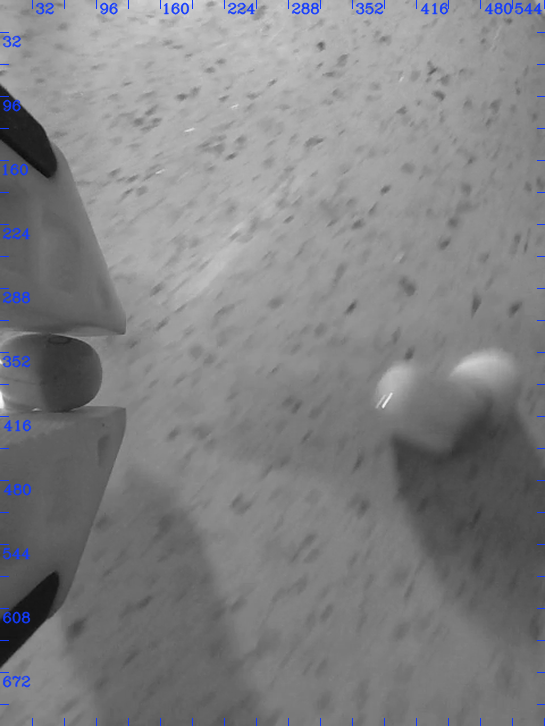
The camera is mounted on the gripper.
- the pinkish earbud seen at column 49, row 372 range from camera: 8.3 cm
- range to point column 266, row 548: 9.2 cm
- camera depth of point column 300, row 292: 10.0 cm
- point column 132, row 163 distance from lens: 11.3 cm
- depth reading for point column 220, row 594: 9.3 cm
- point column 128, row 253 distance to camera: 10.9 cm
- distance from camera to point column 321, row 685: 8.6 cm
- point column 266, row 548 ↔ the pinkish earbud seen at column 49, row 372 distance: 5.6 cm
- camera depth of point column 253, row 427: 9.7 cm
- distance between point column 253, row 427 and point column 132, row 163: 7.4 cm
